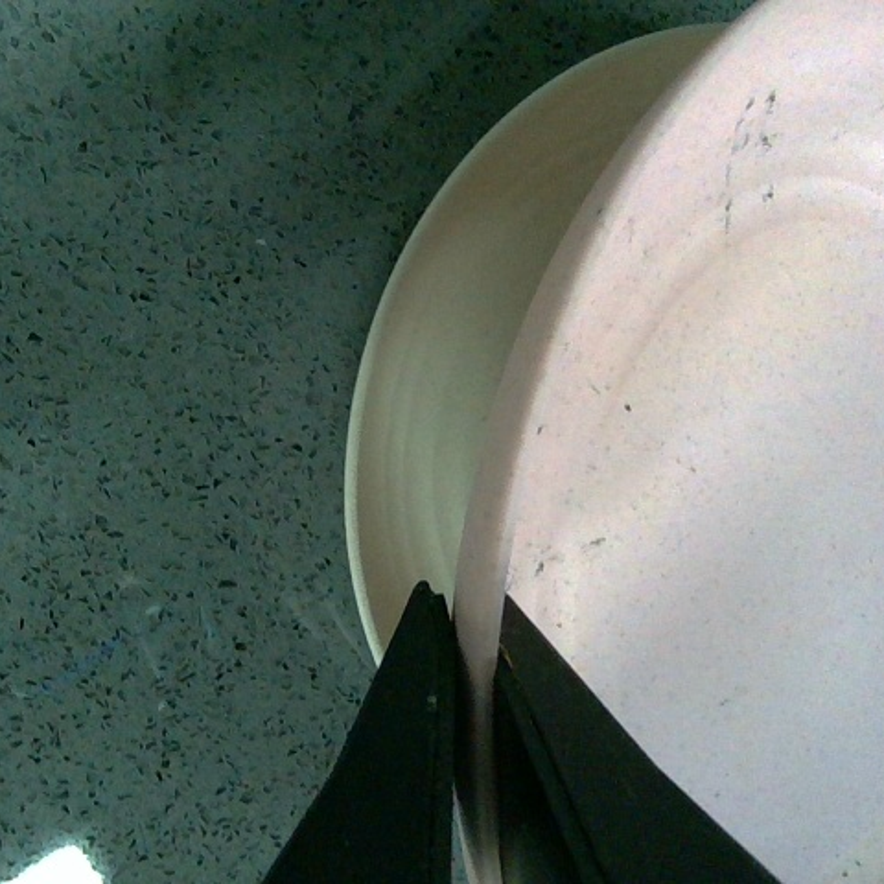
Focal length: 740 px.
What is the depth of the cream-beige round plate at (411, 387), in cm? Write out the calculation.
Real size ≈ 13.3 cm
Opposite edges: (352, 584), (603, 53)
Size in pixels = √((603 - 352)² + (584 - 53)²) = 587 px
Depth = focal length × real size / size in pixels = 740 × 13.3 / 587 = 16.8 cm
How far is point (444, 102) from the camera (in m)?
0.19
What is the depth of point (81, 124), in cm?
16.6
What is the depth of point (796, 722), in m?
0.14
